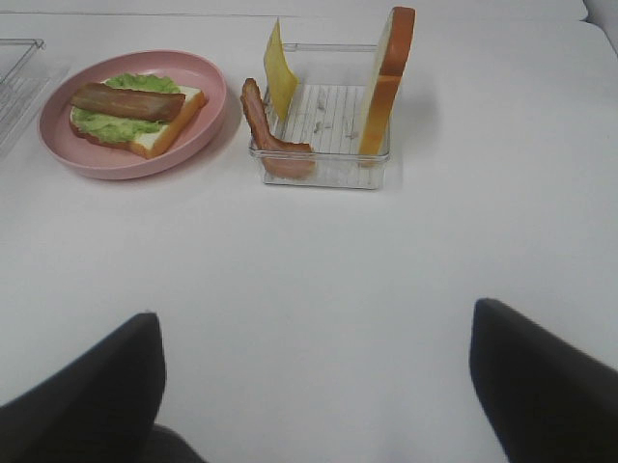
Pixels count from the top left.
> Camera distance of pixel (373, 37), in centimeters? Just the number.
65.7
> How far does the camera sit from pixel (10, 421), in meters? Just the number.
0.074
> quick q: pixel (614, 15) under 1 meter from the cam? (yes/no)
yes
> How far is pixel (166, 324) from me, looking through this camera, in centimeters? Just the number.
39.4
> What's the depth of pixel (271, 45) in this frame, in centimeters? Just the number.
50.6
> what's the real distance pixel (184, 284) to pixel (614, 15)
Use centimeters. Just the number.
62.9
